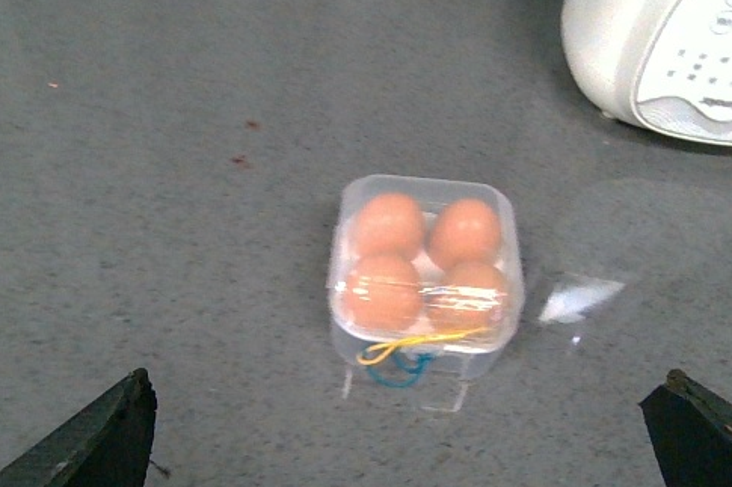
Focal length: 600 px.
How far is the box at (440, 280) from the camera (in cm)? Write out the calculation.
True span ≈ 9.9 cm
Edge pixels: (328, 280), (521, 280)
Span in pixels = 521 - 328 = 193 px
Distance from the camera = focal length × true span / span in pixels = 600 × 9.9 / 193 = 30.8 cm
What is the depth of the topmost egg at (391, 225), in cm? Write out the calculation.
True span ≈ 3.8 cm
Edge pixels: (354, 224), (425, 226)
Span in pixels = √((425 - 354)² + (226 - 224)²) = 71 px
Distance from the camera = focal length × true span / span in pixels = 600 × 3.8 / 71 = 32.1 cm
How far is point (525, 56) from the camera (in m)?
0.587
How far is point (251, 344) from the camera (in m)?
0.335
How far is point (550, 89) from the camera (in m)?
0.547
